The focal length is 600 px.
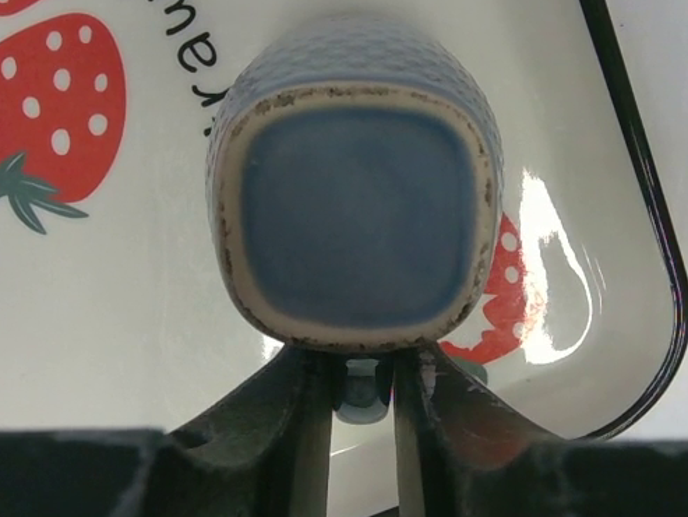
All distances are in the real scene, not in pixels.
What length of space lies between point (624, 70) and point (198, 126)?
0.117 metres

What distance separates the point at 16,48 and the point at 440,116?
0.139 m

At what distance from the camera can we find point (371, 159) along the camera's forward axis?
0.087 metres

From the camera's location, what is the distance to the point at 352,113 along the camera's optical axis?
85mm

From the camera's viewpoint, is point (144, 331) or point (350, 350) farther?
point (144, 331)

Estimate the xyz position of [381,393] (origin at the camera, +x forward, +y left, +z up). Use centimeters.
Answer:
(11.9, -0.8, -2.7)

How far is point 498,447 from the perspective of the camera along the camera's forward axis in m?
0.068

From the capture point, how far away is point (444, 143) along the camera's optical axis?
0.086 m

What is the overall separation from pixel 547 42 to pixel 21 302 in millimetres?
175

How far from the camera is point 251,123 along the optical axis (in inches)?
3.38

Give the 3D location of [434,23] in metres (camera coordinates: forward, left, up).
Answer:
(0.163, -0.025, 0.065)

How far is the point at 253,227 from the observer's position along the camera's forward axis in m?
0.090

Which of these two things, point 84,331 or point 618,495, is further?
point 84,331

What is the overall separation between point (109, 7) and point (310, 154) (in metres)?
0.111

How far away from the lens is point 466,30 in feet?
0.536

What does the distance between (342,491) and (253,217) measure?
0.148 metres

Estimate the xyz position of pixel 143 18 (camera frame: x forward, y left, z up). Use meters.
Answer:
(0.165, 0.055, 0.066)

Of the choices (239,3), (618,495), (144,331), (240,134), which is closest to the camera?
(618,495)

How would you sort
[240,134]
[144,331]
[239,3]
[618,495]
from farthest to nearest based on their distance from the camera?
1. [144,331]
2. [239,3]
3. [240,134]
4. [618,495]

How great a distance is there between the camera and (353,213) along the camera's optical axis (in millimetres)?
89

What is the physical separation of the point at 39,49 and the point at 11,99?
0.055ft

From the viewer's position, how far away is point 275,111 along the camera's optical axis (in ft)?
0.279

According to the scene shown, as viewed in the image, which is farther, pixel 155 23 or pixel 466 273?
pixel 155 23
